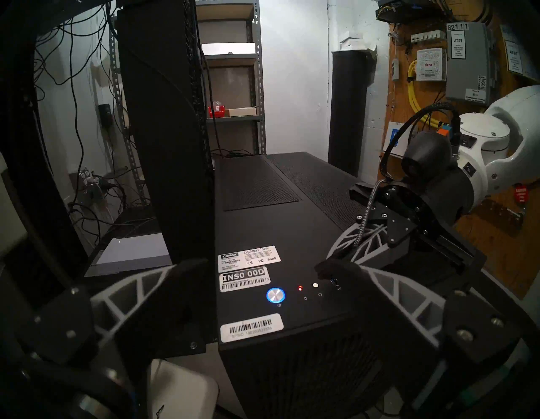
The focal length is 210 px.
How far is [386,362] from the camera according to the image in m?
0.06

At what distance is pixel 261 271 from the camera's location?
21.9cm

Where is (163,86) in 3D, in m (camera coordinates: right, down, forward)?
(-0.209, -0.242, 0.372)

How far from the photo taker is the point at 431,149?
0.15 meters

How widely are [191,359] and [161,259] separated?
1.340 ft

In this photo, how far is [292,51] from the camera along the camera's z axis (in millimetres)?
1493

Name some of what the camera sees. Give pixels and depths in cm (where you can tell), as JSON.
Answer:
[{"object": "cable", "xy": [363, 222]}, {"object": "red light", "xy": [300, 288], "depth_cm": 19.8}, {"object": "workstation", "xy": [294, 187], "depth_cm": 43.4}]

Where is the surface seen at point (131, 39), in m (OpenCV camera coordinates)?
(-0.267, -0.327, 0.316)

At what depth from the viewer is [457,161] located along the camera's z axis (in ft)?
0.58

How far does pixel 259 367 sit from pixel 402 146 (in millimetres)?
1398

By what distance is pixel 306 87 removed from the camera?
1.64 m

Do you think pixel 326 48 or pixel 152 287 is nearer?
pixel 152 287

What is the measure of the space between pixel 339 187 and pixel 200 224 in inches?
13.97

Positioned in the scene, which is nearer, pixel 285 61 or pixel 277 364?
pixel 277 364

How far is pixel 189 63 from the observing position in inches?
14.69

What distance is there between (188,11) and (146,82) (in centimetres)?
20.9

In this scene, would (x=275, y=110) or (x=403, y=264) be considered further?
(x=275, y=110)

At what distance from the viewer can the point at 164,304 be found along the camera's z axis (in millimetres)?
79
